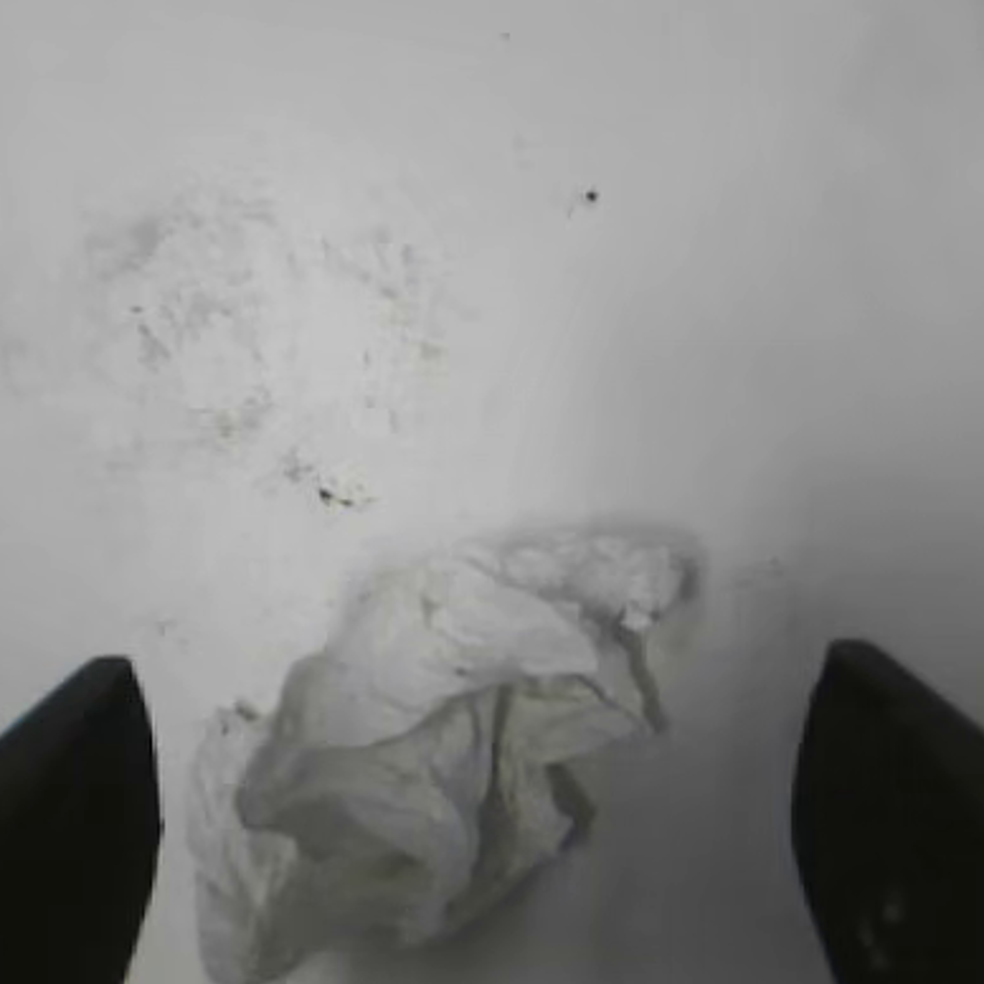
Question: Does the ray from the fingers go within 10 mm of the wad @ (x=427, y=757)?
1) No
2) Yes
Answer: 1

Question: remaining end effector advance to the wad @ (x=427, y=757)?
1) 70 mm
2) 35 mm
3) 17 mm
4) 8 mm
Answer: 2

